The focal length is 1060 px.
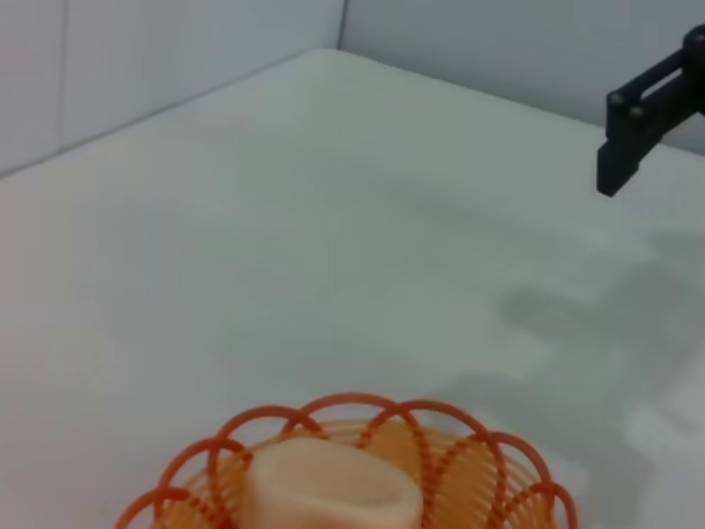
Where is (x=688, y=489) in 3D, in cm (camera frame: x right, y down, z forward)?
(15.2, 10.2, 47.7)

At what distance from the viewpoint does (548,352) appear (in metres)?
0.564

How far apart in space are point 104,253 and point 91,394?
13.1 cm

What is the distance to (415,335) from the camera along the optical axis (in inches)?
21.92

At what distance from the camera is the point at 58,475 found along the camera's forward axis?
41.9 cm

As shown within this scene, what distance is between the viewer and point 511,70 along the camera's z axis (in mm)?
971

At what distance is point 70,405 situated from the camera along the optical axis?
45.8 centimetres

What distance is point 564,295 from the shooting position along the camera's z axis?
627 millimetres

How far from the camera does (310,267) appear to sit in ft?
1.983

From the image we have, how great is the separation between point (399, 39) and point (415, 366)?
0.545 m

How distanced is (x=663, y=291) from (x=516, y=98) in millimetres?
369

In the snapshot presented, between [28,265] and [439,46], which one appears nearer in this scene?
[28,265]

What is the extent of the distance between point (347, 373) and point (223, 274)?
10.6 cm

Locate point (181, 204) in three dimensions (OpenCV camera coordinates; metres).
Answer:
(-0.103, -0.036, 0.649)

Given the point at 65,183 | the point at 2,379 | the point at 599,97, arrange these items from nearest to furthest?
the point at 2,379 → the point at 65,183 → the point at 599,97

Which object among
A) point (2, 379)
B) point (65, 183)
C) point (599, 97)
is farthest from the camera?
point (599, 97)

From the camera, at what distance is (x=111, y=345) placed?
503 millimetres

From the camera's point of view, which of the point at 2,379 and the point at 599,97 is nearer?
the point at 2,379

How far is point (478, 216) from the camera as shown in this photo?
0.708m

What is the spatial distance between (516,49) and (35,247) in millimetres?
535

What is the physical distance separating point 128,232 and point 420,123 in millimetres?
324

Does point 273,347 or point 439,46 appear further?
point 439,46

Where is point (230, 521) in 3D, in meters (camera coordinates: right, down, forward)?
(-0.042, 0.088, 0.366)
